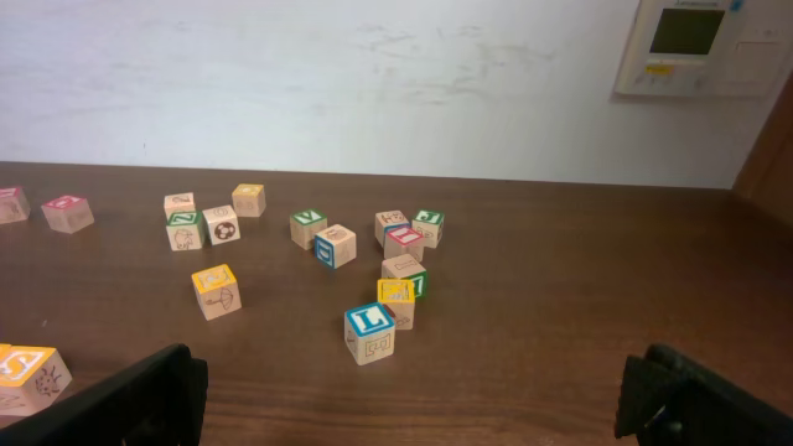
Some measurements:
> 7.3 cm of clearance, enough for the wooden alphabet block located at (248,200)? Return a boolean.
true
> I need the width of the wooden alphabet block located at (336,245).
About 4.1 cm.
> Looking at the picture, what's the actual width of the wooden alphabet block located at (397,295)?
Probably around 2.7 cm.
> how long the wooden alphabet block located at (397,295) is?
4.1 cm end to end.
